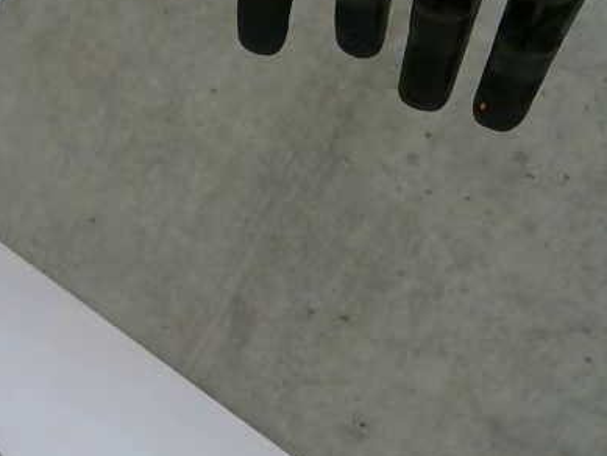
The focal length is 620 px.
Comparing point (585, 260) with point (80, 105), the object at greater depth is point (80, 105).
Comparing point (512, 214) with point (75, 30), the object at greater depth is point (75, 30).
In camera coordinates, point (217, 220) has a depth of 733 mm.
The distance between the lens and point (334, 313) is 689 mm.
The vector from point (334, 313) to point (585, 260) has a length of 255 mm.
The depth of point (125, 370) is 667 mm.
